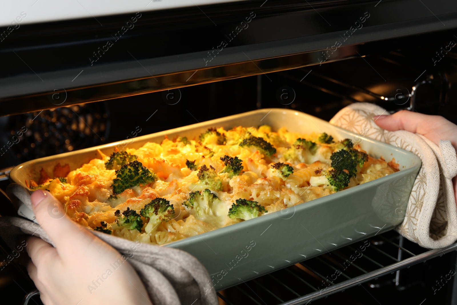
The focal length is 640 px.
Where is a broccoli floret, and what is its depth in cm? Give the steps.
Position in the image: (132, 176)
Edges: (113, 183), (153, 173)
Span in pixels = sqrt((153 - 113)^2 + (183 - 173)^2) = 41 px
Actual span: about 3.5 cm
Distance from the camera = focal length * actual span / span in pixels = 640 * 3.5 / 41 = 54.6 cm
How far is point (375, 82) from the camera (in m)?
0.661
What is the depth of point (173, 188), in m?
0.532
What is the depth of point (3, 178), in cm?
55.5
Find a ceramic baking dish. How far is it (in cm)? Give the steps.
Position in the image: (284, 224)
Edges: (9, 176), (403, 211)
Span in pixels = sqrt((403 - 9)^2 + (211 - 176)^2) = 396 px
Actual span: about 31.8 cm
Distance from the camera = focal length * actual span / span in pixels = 640 * 31.8 / 396 = 51.4 cm
